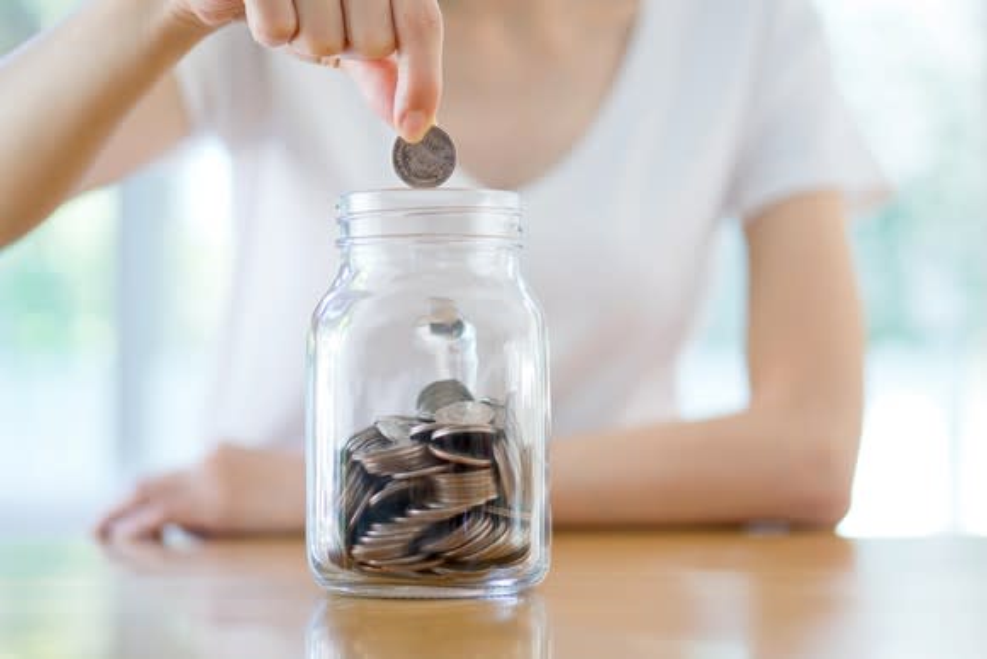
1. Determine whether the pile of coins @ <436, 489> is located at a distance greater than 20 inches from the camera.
yes
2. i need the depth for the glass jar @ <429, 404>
about 79.5 centimeters
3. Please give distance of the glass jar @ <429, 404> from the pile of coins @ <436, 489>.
about 3.9 centimeters
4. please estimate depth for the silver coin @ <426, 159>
about 87.3 centimeters
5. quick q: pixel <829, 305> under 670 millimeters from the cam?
no
